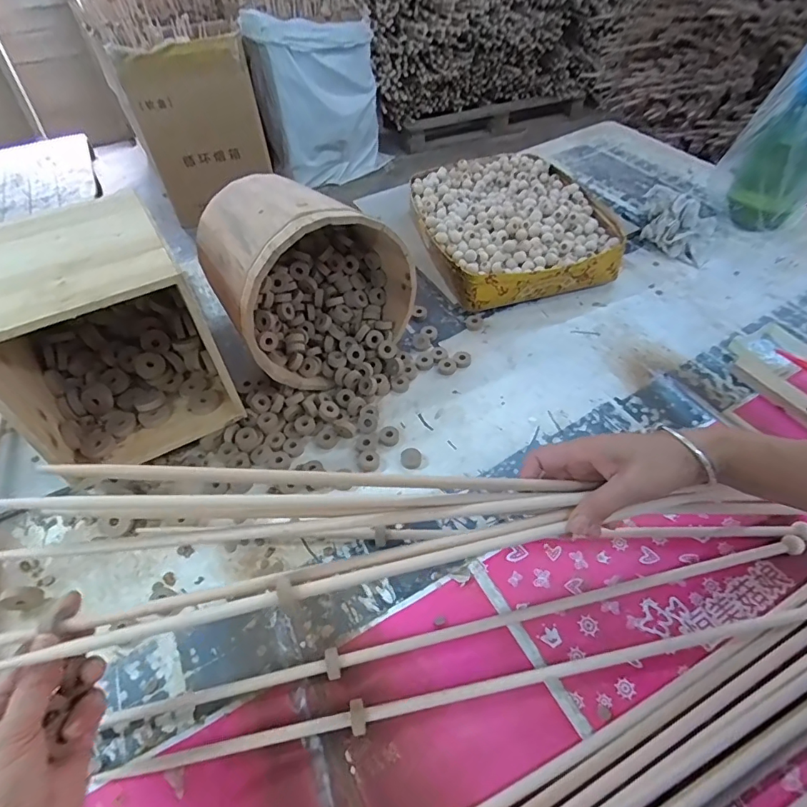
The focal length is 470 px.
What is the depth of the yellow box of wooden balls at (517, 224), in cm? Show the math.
Endpoints: (418, 233), (624, 233)
Real size ≈ 36.5 cm
Apparent size = 624 − 418 = 206 px
Depth = focal length × real size / apparent size = 470 × 36.5 / 206 = 83.3 cm
